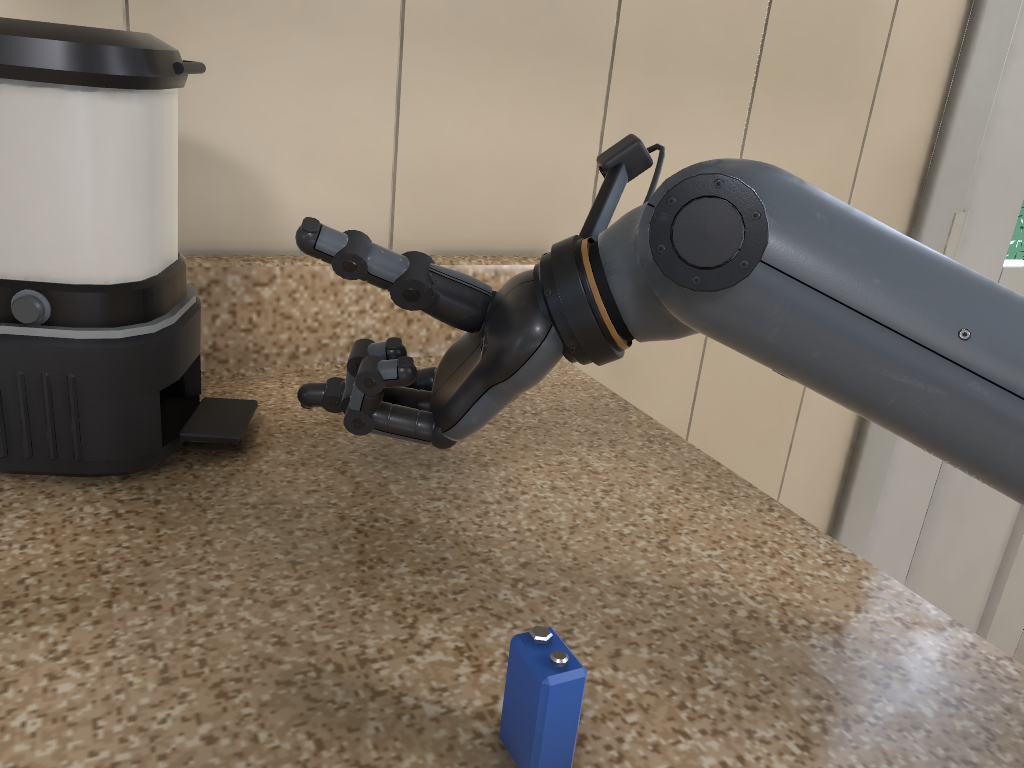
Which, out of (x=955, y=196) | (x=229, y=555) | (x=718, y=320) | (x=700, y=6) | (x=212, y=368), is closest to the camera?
(x=718, y=320)

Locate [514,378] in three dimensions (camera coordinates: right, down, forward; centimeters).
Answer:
(0.1, -0.3, 41.1)

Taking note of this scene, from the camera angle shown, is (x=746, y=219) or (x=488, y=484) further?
(x=488, y=484)

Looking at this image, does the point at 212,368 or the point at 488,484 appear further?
the point at 212,368

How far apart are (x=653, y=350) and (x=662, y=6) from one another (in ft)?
0.984

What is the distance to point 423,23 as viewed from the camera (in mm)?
596

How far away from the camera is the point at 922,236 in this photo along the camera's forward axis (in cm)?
88.9

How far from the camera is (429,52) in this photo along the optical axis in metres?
0.606

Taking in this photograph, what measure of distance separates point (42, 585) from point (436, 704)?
0.178 meters

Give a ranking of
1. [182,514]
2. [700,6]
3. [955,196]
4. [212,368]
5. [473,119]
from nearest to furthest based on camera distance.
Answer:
[182,514]
[212,368]
[473,119]
[700,6]
[955,196]

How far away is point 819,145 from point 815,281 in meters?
0.569

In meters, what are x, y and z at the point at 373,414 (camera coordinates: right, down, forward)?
(-0.074, 0.016, 0.448)

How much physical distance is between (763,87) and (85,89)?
573mm

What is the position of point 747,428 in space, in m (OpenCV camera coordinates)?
(0.252, 0.048, 0.897)

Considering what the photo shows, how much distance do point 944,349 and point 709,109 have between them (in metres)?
0.497

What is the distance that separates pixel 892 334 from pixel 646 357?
50.6 cm

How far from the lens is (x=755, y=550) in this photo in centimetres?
44.0

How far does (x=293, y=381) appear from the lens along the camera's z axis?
0.597 meters

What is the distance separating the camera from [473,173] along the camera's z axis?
65.4 centimetres

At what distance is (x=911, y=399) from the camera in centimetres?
29.8

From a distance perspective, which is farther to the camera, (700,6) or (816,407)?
(816,407)

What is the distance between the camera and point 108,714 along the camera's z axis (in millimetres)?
289

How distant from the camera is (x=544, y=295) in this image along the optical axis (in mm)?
399
